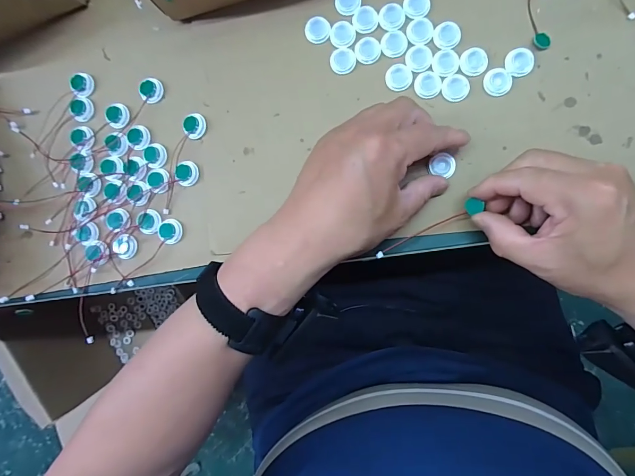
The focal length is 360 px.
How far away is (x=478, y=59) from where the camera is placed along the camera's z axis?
296 mm

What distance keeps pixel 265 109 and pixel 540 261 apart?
0.861ft

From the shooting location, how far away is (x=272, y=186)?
1.084 feet

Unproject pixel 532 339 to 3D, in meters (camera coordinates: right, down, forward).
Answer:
(0.245, 0.116, 0.392)

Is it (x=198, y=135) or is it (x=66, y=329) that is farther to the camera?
(x=66, y=329)

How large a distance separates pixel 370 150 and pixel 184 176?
0.192 meters

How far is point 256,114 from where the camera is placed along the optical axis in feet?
1.112

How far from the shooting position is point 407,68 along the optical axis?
1.014 feet

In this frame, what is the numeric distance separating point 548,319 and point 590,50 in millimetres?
276

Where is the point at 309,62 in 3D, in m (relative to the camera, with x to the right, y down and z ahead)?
(-0.006, -0.157, 0.327)

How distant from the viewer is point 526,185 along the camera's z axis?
236 millimetres

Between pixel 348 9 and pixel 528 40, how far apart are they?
0.156 metres

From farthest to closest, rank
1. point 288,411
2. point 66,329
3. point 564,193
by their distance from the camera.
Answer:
1. point 66,329
2. point 288,411
3. point 564,193

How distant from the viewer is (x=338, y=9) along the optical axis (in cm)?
32.2

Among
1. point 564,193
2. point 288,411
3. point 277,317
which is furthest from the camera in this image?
point 288,411

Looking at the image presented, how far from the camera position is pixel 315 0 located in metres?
0.330

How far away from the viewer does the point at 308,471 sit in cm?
29.6

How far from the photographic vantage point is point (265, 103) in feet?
1.105

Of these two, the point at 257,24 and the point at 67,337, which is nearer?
the point at 257,24

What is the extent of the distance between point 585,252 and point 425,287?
9.41 inches

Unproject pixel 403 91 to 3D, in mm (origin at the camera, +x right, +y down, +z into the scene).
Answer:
(76, -128, 312)

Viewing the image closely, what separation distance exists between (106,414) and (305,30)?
1.134ft
